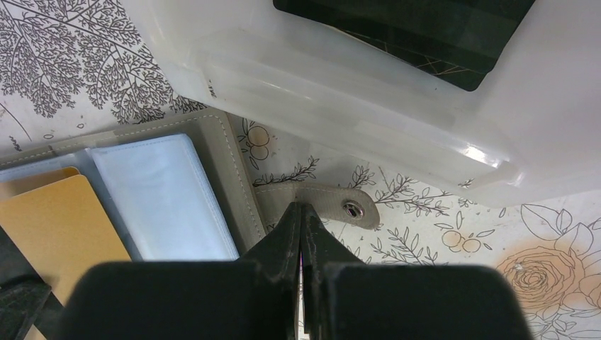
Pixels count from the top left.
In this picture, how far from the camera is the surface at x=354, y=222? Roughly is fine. 15cm.
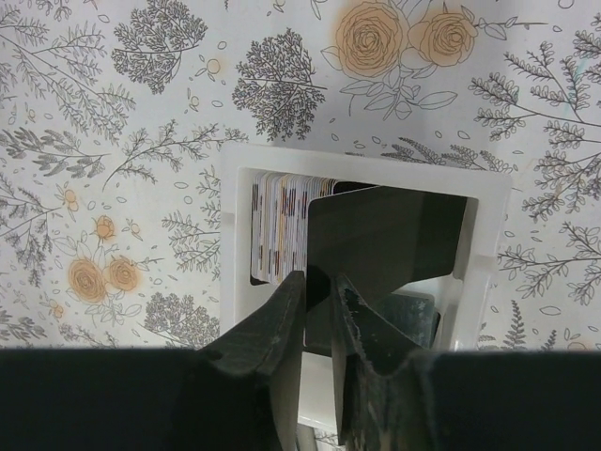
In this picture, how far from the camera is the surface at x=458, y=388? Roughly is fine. 3cm.
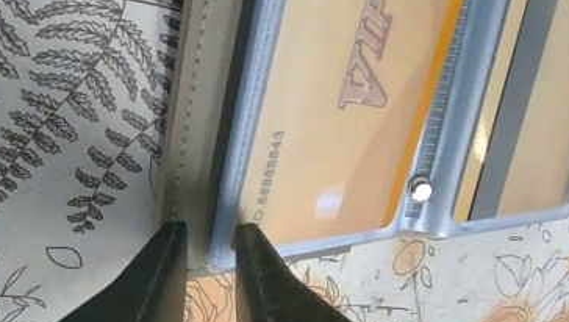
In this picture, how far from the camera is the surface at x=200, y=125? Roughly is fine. 14cm.
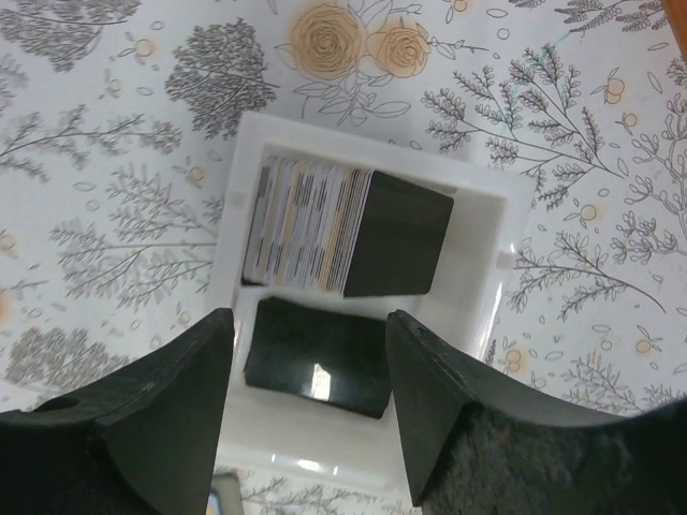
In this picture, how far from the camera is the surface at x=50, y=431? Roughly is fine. 5cm.
